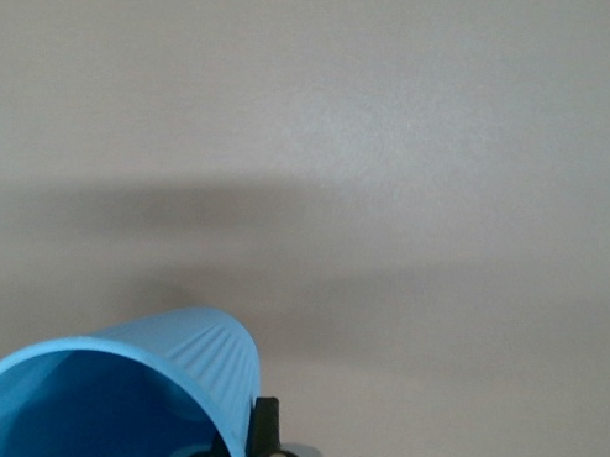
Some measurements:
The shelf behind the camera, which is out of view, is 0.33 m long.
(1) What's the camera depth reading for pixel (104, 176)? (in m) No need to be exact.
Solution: ~0.28 meters
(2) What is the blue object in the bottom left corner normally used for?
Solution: Holding drinks
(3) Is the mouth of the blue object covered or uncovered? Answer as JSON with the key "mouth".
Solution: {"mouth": "uncovered"}
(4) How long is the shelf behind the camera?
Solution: 0.33 m
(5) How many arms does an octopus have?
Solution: Eight
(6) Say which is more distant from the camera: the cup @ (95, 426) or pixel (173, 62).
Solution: pixel (173, 62)
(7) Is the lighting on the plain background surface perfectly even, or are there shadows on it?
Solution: There are soft shadows
